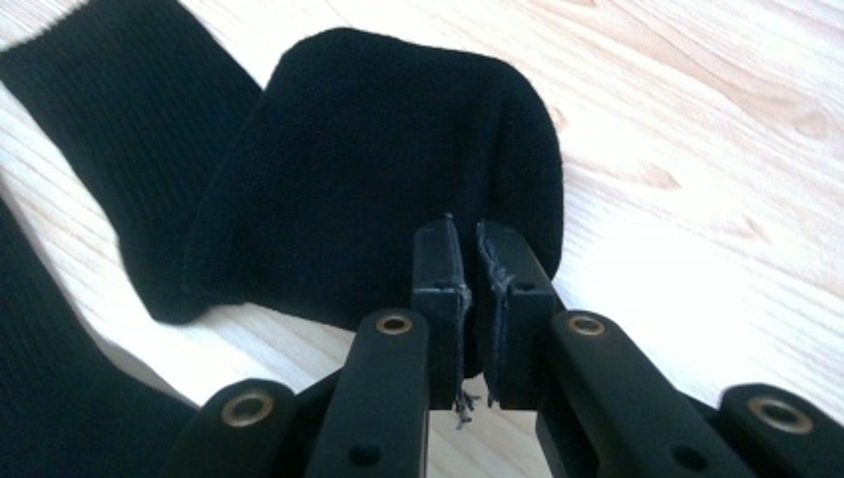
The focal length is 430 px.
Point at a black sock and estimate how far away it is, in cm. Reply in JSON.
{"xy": [132, 90], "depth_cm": 16.9}
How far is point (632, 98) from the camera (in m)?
0.182
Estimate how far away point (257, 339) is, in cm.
14.6
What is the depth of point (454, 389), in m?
0.082
